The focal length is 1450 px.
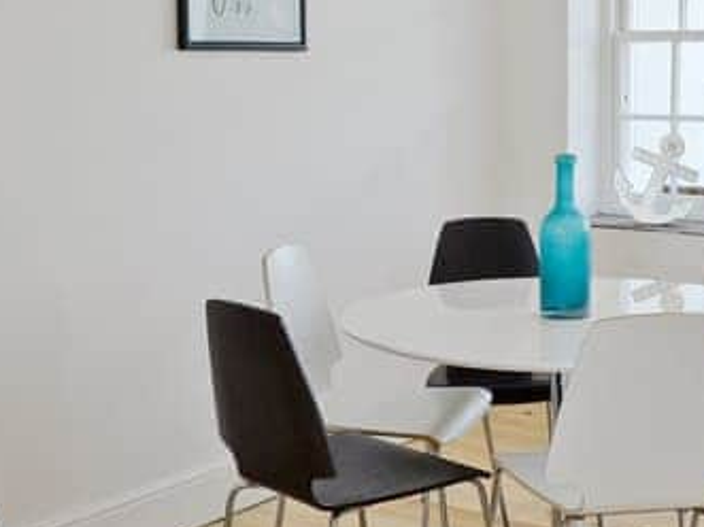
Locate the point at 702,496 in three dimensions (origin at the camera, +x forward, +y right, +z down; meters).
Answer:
(2.90, 0.71, 0.47)

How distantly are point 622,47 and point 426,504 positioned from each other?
2.43 metres

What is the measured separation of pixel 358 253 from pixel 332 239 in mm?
156

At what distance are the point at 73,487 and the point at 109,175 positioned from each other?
0.84m

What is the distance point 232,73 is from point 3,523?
1.44m

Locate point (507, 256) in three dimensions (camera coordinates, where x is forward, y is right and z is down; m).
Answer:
(4.26, 0.46, -0.02)

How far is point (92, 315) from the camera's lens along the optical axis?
391 centimetres

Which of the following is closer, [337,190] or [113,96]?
[113,96]

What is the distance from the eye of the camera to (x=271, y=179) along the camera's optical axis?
4.44 meters

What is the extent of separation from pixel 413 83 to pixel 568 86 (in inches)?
27.1

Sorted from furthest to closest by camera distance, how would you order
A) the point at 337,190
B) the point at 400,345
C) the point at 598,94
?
the point at 598,94
the point at 337,190
the point at 400,345

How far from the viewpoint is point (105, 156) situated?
389 cm

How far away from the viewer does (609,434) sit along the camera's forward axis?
280 cm

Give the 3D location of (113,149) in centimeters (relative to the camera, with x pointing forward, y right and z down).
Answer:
(391, -64, -30)

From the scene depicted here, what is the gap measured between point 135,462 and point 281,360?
1.39 metres

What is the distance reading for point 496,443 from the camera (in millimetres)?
5002

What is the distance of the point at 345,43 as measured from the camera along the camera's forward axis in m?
4.71

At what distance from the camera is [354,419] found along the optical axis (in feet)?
11.8

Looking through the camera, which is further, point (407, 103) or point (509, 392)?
point (407, 103)

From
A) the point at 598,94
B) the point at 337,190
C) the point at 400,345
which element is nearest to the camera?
the point at 400,345

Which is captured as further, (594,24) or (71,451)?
(594,24)

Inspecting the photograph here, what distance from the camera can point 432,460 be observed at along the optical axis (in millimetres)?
3226

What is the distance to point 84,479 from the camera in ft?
12.9
